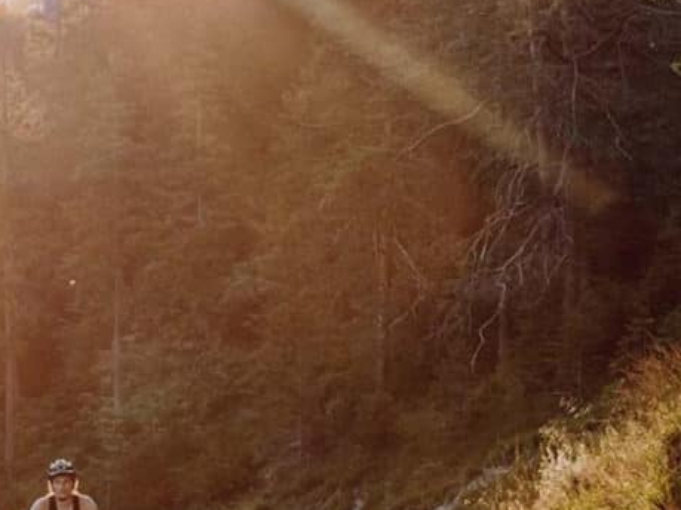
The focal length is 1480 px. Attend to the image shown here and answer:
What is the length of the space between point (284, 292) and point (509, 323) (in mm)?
10056

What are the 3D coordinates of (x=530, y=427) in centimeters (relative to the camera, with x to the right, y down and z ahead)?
(442, 404, 3487)

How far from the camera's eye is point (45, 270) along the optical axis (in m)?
69.9

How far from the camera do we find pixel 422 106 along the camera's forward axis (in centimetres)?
3822

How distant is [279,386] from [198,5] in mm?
20412

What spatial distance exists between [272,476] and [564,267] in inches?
505

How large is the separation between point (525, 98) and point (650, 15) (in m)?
3.93

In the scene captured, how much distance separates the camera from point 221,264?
6234 centimetres

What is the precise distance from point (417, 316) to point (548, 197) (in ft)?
30.5

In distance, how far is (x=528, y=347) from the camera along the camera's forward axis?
38618 millimetres

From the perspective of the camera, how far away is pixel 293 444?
47016 mm

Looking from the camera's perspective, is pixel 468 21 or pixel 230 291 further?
pixel 230 291

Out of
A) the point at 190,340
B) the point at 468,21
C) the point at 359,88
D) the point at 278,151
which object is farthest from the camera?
the point at 190,340

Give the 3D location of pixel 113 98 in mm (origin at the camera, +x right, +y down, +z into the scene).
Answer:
(-9943, -6863, 64809)

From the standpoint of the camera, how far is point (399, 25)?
126ft

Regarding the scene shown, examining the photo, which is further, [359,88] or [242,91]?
[242,91]

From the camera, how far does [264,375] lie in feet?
163

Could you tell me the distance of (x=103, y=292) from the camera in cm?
6650

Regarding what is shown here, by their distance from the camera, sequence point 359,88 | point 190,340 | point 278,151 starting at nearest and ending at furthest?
point 359,88, point 278,151, point 190,340

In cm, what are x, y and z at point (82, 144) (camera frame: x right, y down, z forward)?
(-1128, -484, 6449)

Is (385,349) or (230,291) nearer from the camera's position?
(385,349)

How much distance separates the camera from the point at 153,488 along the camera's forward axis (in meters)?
52.7

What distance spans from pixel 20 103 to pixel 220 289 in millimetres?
19406
